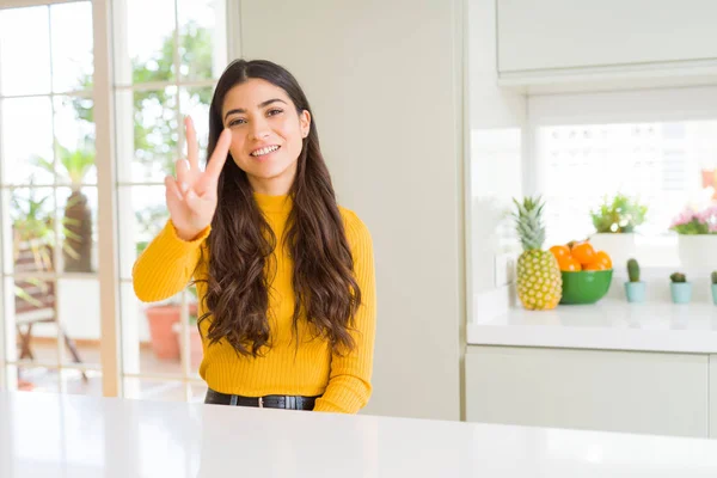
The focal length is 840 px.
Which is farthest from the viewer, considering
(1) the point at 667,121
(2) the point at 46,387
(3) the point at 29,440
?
(2) the point at 46,387

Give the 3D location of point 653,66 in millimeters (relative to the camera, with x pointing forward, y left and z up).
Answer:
(2533, -891, 522)

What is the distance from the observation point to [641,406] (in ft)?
7.59

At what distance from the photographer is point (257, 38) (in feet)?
8.55

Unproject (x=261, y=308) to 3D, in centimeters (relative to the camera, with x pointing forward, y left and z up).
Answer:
(163, 19, -14)

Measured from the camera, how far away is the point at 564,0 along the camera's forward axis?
258cm

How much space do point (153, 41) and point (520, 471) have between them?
861 cm

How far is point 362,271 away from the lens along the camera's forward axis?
1.79 m

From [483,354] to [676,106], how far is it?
4.15 feet

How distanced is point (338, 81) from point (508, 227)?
0.81m

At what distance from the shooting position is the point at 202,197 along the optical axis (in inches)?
48.0

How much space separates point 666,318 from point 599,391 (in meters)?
0.37

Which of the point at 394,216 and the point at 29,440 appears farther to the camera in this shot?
the point at 394,216

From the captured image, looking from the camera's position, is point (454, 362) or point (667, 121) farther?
point (667, 121)

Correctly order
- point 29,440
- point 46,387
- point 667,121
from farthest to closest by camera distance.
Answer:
point 46,387, point 667,121, point 29,440

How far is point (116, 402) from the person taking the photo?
1253mm

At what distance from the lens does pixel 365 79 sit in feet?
8.14

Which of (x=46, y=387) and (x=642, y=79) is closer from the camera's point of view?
(x=642, y=79)

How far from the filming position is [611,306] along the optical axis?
2.86 metres

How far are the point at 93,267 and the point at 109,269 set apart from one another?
6.79 m

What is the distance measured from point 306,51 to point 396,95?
32cm

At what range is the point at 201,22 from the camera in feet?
30.0

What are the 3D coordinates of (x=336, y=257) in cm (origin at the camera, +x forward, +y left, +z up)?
(171, 5, -4)
